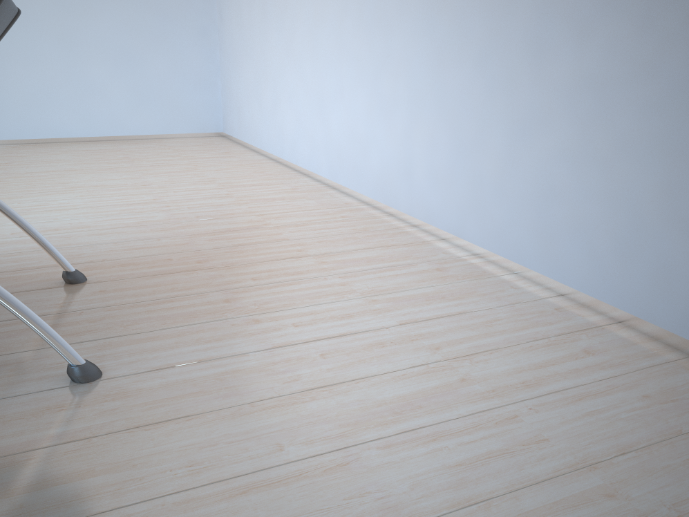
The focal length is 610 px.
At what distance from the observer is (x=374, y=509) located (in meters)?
1.11

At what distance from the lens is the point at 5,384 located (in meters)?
1.51

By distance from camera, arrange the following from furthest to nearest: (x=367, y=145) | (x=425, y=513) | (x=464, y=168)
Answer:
(x=367, y=145)
(x=464, y=168)
(x=425, y=513)

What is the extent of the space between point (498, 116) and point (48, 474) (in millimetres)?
1890

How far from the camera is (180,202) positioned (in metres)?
3.44

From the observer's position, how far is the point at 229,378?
5.10 ft

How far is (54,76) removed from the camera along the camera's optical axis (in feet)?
18.3

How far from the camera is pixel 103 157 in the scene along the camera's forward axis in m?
4.90

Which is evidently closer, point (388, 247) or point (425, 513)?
point (425, 513)

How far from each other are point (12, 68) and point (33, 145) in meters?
0.69

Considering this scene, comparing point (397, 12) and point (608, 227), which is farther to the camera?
point (397, 12)

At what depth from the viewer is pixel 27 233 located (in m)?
2.09

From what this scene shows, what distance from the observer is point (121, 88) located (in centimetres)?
582

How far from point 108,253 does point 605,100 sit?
1.94 meters

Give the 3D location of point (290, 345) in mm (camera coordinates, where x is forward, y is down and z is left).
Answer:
(1734, 247, 152)

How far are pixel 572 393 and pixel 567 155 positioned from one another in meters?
0.88

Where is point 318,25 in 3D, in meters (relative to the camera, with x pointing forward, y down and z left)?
(3.78, -1.43, 0.16)

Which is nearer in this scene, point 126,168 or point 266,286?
point 266,286

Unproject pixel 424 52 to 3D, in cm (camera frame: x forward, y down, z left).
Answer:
(274, -92, -36)

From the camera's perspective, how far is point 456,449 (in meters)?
1.28

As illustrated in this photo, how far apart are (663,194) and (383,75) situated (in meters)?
1.72

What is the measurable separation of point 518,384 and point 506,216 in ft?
3.17

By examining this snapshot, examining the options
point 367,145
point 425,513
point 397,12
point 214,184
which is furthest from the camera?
point 214,184
